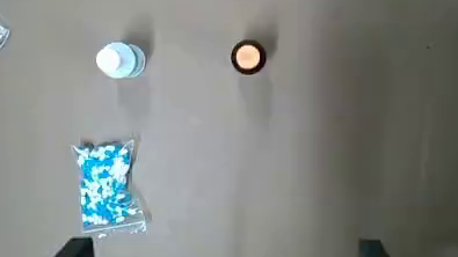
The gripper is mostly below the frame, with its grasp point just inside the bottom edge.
Centering the claw on the white bottle means moving it 16.1 centimeters to the left and 5.0 centimeters up.
The camera is separated from the white bottle by 55.1 centimeters.
